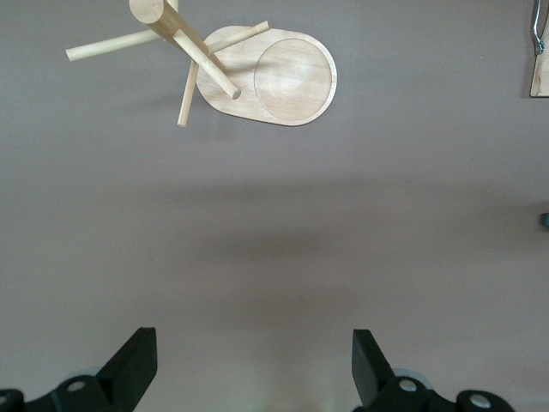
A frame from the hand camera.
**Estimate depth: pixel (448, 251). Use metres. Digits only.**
0.590

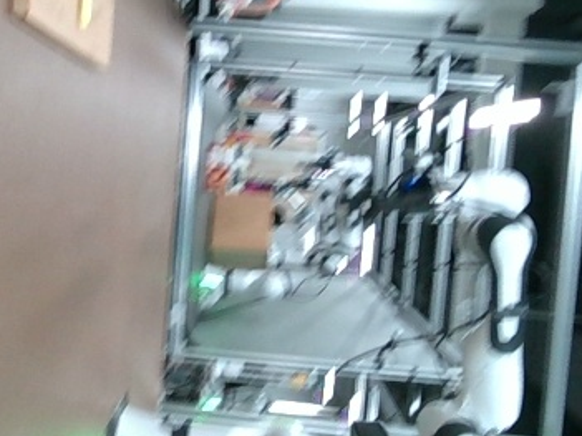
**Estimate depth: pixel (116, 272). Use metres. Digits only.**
1.160

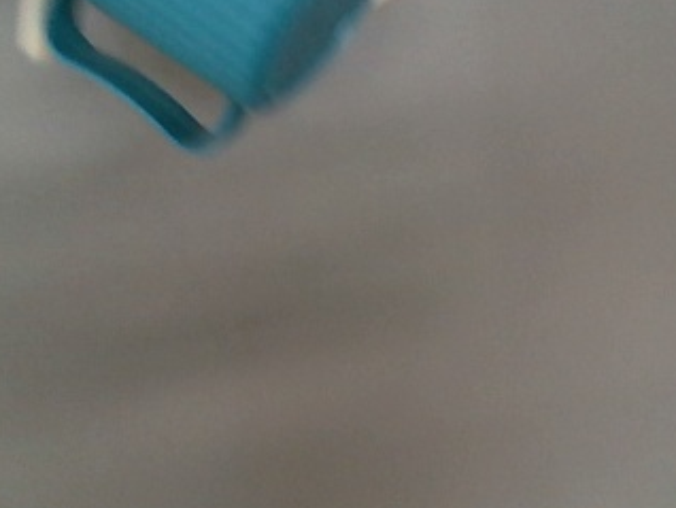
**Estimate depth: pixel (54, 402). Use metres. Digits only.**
0.527

